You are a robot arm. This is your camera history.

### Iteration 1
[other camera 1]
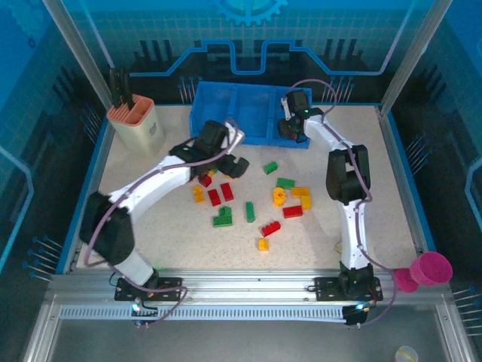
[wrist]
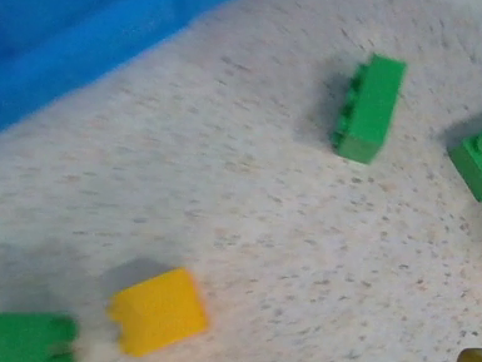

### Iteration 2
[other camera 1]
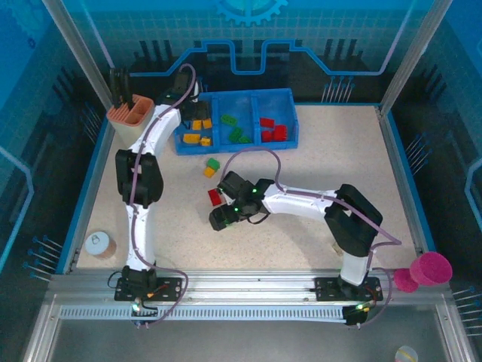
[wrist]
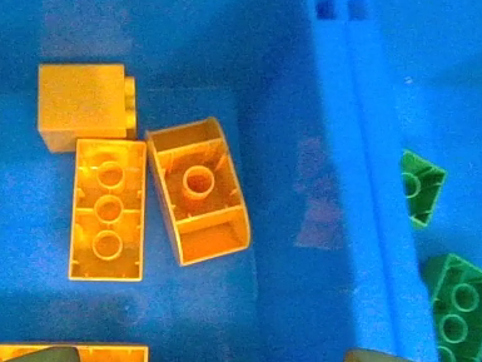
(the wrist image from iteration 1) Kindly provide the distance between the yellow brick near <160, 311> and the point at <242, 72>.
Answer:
15.0 centimetres
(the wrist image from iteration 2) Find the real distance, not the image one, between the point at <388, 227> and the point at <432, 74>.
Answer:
15.9 centimetres
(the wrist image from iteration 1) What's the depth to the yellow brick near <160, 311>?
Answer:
22.4 centimetres
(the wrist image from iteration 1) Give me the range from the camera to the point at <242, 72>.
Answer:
29.5 centimetres
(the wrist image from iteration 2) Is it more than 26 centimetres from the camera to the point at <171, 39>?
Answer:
No
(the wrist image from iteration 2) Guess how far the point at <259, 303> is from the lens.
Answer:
23.2 centimetres
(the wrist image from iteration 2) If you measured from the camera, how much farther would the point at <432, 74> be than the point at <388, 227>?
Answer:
12.9 centimetres
